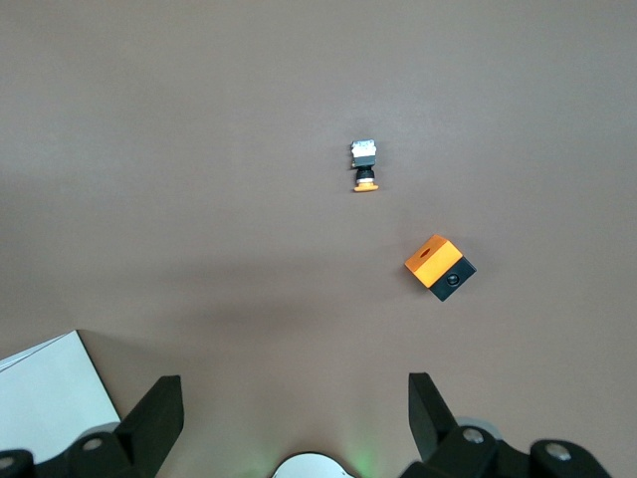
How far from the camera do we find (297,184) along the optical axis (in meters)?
0.63

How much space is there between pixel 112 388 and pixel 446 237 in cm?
64.7

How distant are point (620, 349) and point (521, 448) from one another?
9.73 inches

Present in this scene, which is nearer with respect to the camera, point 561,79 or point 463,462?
point 463,462

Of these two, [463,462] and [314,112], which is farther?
[314,112]

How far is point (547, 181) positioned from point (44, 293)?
0.87m

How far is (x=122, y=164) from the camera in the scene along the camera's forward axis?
0.63 m

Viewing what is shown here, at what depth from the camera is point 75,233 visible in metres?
0.65

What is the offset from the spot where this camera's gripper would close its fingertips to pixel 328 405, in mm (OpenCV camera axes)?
(25, 237, 525)

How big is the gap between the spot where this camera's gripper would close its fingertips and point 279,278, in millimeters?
496

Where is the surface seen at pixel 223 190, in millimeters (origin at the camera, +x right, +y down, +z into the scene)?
(-161, -82, 635)

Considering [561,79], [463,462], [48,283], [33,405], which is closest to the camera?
[463,462]

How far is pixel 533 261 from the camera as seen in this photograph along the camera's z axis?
640mm

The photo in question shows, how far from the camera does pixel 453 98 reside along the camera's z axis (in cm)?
60.4

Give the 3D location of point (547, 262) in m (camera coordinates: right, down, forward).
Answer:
(0.380, 0.037, 0.640)

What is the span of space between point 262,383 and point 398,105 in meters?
0.53

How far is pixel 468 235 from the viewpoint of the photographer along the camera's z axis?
25.06 inches

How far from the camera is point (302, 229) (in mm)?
642

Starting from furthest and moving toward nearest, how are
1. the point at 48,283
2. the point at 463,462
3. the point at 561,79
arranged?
the point at 48,283, the point at 561,79, the point at 463,462

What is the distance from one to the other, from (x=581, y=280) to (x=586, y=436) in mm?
290

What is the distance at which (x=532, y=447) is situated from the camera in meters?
0.10

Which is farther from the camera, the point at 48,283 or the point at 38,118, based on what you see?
the point at 48,283

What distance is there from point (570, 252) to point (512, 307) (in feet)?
0.43

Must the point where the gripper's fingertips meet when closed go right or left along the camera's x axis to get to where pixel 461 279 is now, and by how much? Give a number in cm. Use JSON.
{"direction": "right", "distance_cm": 22.0}

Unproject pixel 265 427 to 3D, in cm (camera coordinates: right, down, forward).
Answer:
(-10.1, 34.1, 69.8)

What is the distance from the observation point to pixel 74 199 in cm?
64.3

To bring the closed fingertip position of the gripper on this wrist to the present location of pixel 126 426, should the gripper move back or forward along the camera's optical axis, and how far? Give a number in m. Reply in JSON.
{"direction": "back", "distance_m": 0.049}
